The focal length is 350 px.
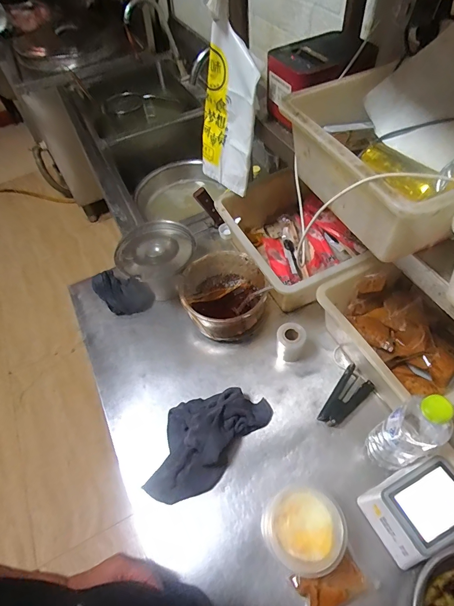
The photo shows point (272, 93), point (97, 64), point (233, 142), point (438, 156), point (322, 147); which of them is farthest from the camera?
point (97, 64)

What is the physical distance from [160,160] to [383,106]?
0.98 metres

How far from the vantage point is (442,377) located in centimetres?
62.0

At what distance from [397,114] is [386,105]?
2.1 centimetres

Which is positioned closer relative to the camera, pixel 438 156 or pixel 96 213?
pixel 438 156

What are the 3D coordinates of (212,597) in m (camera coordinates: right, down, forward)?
(-0.021, 0.423, 0.504)

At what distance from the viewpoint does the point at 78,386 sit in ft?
5.16

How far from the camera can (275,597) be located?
494 mm

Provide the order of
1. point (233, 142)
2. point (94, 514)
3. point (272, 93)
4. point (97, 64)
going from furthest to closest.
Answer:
point (97, 64) > point (94, 514) > point (233, 142) > point (272, 93)

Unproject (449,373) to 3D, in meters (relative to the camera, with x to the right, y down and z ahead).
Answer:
(0.392, 0.124, 0.615)

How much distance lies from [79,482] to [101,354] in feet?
3.17

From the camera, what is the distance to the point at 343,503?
0.56 meters

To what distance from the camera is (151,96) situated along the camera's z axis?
5.119 feet

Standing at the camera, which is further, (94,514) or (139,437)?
(94,514)

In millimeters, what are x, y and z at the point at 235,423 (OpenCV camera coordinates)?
(15, 206, 598)

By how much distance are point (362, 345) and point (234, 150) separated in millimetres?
467

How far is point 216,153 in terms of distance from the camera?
76.6 cm

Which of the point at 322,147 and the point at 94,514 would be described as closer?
the point at 322,147

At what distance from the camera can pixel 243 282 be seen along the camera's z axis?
758mm

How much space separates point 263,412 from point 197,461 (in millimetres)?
141

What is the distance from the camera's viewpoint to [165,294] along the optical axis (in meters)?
0.80

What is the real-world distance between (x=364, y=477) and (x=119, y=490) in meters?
1.15

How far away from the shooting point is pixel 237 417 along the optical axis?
0.60 meters
